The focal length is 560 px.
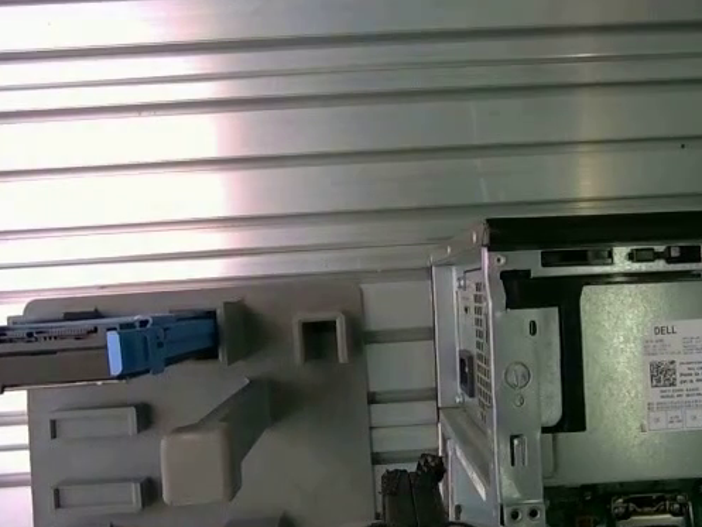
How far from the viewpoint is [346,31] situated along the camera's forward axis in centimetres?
37.7

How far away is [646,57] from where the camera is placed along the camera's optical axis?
1.222ft

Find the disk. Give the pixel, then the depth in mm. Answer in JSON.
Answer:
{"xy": [24, 351], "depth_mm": 217}

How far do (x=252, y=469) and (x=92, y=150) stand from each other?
0.235 metres

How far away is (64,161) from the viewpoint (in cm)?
37.8

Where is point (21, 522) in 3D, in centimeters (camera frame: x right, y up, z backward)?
(-21.4, -16.8, -36.6)

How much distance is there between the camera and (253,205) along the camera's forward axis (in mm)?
374

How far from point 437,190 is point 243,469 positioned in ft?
0.727

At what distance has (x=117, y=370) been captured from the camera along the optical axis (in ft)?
0.673

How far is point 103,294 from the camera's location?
370 millimetres

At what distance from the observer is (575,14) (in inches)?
14.74

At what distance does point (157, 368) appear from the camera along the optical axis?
240 mm

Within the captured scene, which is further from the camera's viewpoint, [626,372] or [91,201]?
[91,201]

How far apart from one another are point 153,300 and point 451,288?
0.632 ft

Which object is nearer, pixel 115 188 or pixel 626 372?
pixel 626 372

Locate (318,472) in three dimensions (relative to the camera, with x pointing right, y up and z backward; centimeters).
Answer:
(-2.1, -13.5, -35.9)

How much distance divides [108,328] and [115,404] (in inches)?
6.59

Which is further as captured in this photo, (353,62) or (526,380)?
(353,62)
